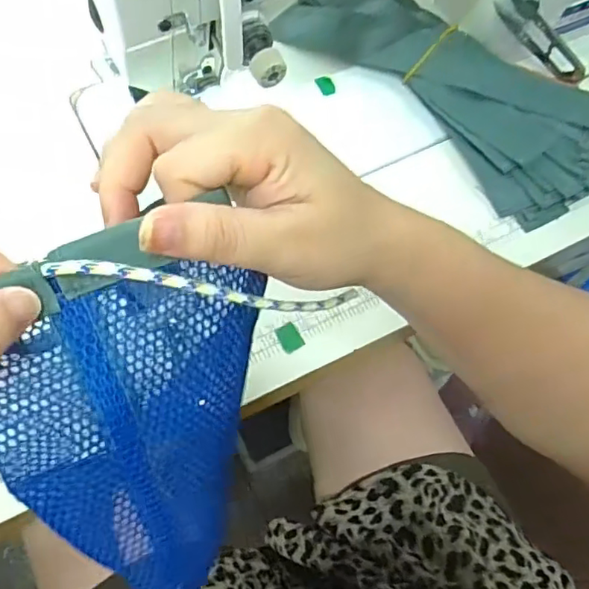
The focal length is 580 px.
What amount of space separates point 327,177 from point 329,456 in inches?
17.67

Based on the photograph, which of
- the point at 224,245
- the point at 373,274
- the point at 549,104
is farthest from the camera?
the point at 549,104

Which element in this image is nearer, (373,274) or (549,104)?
(373,274)

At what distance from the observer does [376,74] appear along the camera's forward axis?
1.650ft

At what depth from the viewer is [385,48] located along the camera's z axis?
505 mm

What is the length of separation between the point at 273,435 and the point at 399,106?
666 mm

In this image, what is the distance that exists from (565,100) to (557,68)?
3.3cm

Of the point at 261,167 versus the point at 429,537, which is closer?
the point at 261,167

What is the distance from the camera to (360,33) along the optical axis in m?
0.51

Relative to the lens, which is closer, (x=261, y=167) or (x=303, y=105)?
(x=261, y=167)

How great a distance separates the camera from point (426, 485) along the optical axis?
1.675 feet

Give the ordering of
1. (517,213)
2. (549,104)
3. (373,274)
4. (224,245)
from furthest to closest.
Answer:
(549,104) > (517,213) > (373,274) > (224,245)

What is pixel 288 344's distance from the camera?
397 millimetres

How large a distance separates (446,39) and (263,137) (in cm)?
35.8

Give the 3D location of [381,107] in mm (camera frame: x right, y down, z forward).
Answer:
(70, -152, 497)

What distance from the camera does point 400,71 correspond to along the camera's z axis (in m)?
0.50

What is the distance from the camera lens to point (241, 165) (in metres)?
0.20

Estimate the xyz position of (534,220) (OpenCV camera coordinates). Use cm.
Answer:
(17.7, -5.4, 45.7)

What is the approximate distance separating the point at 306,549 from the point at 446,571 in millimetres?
124

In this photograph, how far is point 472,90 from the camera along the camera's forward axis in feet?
1.61

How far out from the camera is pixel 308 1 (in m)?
0.53

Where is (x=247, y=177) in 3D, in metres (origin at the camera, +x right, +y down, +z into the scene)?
(-0.017, -0.041, 0.205)

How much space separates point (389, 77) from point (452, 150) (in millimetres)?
81
